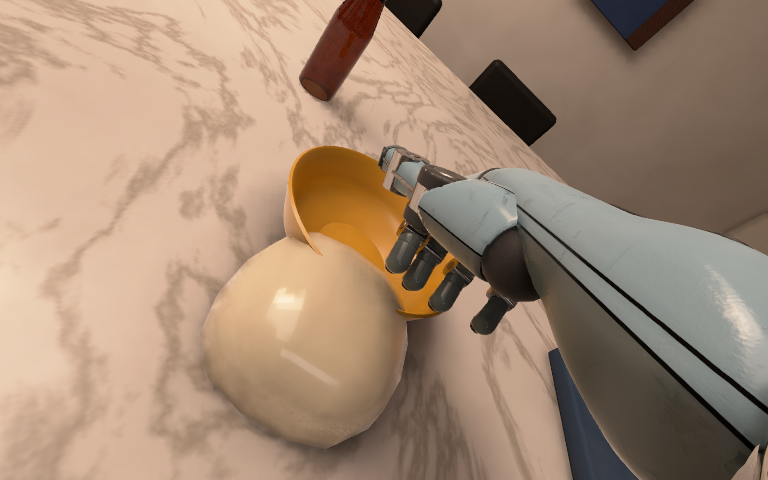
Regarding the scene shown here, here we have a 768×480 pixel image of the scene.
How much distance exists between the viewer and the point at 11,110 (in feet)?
0.678

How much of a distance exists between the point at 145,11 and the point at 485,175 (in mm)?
396

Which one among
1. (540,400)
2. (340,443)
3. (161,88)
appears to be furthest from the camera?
(540,400)

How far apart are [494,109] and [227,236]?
5.115 feet

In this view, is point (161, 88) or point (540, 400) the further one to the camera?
point (540, 400)

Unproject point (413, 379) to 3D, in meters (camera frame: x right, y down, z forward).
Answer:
(0.024, 0.112, 0.279)

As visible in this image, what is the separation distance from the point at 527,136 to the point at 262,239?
159.6 cm

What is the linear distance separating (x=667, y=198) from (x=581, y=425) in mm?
2124

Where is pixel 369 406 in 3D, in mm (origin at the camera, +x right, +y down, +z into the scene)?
(-8, 92, 192)

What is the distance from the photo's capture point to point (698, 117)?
5.530ft

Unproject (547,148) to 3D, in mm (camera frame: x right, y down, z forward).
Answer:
(902, -505, 1917)

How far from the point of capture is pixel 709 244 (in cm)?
6.0

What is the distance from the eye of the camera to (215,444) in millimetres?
173

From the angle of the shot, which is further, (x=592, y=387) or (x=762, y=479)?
(x=592, y=387)

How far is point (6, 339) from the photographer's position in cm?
14.9

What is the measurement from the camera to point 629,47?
1.595m

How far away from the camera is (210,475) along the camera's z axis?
165 mm

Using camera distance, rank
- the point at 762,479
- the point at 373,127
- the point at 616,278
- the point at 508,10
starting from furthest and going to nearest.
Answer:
1. the point at 508,10
2. the point at 373,127
3. the point at 616,278
4. the point at 762,479

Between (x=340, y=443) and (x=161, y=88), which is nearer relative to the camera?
(x=340, y=443)

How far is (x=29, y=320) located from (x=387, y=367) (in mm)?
173

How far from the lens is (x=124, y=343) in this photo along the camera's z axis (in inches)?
6.85

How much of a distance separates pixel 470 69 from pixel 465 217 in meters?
1.929

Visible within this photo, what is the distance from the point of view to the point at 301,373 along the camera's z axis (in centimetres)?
17.8
